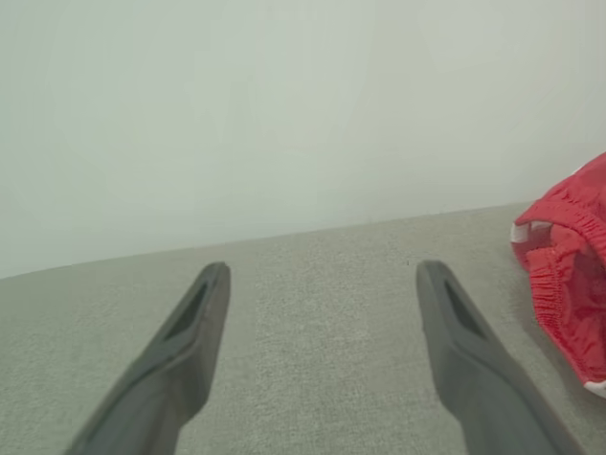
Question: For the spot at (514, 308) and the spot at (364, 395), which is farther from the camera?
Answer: The spot at (514, 308) sits farther back.

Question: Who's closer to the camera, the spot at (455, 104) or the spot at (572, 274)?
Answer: The spot at (572, 274), I think.

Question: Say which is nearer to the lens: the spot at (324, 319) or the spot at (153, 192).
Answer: The spot at (324, 319) is closer to the camera.

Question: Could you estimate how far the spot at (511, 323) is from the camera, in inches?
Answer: Its depth is about 11.2 inches.

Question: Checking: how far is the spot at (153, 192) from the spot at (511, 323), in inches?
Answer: About 18.3 inches apart.

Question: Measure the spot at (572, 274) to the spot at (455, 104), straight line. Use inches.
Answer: ~14.4 inches

